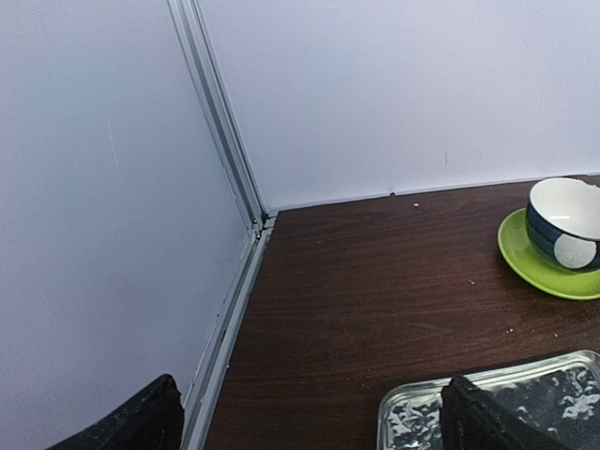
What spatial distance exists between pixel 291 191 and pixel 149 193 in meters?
0.26

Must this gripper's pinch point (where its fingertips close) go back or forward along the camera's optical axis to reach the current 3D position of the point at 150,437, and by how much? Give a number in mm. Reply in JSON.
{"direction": "back", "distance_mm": 21}

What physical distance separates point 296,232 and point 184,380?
23.9 centimetres

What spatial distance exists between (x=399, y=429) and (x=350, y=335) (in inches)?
3.98

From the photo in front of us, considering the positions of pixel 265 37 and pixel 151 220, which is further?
pixel 265 37

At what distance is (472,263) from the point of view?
0.30 meters

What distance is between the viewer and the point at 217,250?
402 mm

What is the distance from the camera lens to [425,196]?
1.412 ft

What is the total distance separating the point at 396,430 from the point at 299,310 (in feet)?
0.51

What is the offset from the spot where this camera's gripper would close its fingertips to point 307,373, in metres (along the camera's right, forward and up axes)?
(-0.001, 0.154, -0.064)

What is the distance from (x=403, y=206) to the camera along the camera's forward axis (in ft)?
1.39

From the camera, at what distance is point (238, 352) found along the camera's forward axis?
0.921 feet

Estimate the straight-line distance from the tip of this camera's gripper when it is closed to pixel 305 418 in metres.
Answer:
0.15

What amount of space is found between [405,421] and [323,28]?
1.454ft

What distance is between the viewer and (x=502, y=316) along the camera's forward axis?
24.0 centimetres

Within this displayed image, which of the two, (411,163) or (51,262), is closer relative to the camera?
(51,262)

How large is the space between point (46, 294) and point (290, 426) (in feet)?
0.65

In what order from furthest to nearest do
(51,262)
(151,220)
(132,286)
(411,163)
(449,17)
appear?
(411,163) > (449,17) > (151,220) > (132,286) > (51,262)

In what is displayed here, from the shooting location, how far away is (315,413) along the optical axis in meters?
0.21

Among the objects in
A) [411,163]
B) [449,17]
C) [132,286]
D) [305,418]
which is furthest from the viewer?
[411,163]

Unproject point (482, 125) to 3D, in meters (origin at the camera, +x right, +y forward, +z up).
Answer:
(0.258, 0.399, 0.161)

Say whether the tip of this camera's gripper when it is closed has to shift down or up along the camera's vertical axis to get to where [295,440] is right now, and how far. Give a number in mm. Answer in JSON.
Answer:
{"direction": "down", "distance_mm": 99}

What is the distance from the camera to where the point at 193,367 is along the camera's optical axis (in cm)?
29.6

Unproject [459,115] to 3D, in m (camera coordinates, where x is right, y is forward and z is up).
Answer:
(0.219, 0.398, 0.171)

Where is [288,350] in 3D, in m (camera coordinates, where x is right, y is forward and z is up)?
(-0.018, 0.272, -0.104)

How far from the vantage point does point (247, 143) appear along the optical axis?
1.526 ft
